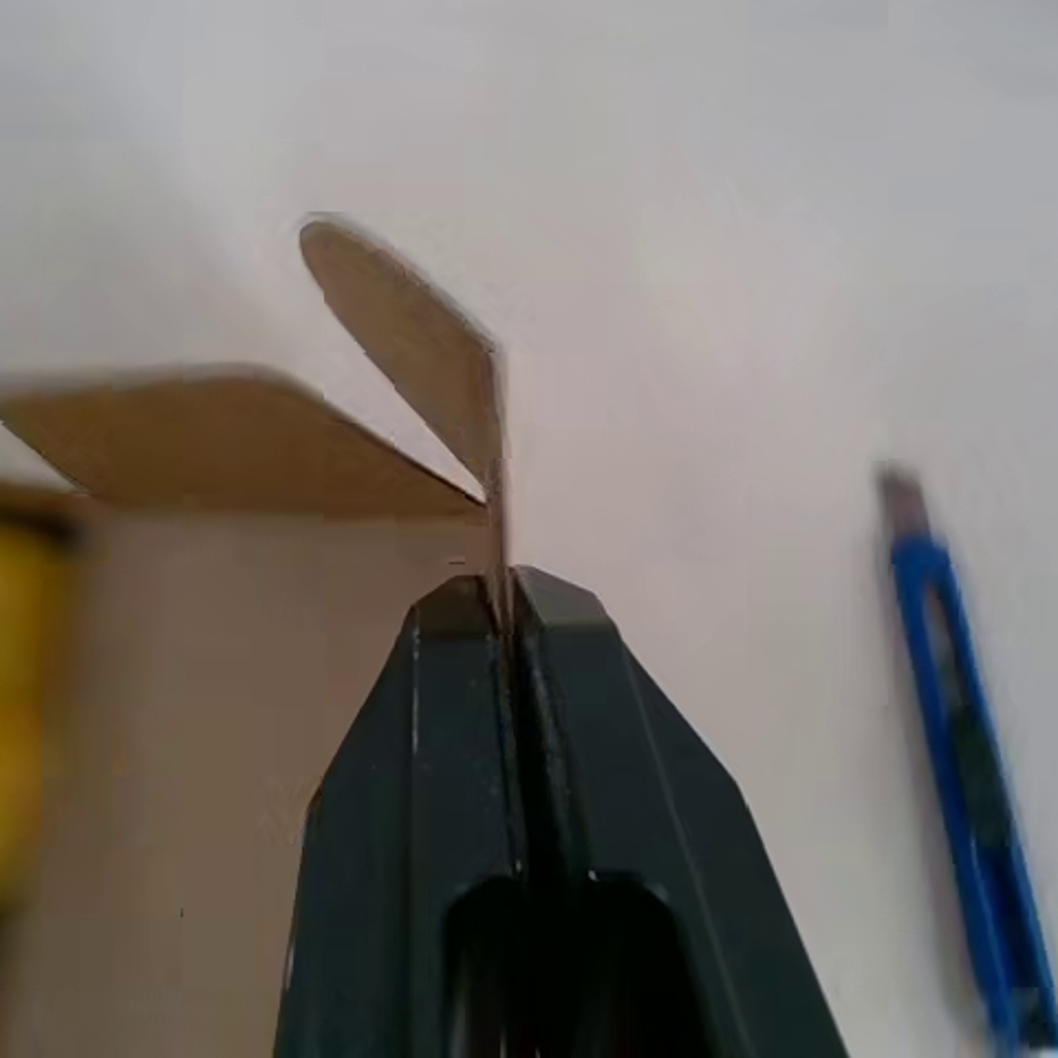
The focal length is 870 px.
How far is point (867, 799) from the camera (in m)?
0.187
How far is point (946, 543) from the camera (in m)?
0.199
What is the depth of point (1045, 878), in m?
0.178
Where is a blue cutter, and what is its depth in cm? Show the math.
Pixel: (970, 772)
Edge pixels: (933, 771), (999, 756)
Size in the image = √((999 - 933)² + (771 - 756)²) = 68 px
Actual size ≈ 1.4 cm
Depth = focal length × actual size / size in the image = 870 × 1.4 / 68 = 17.9 cm
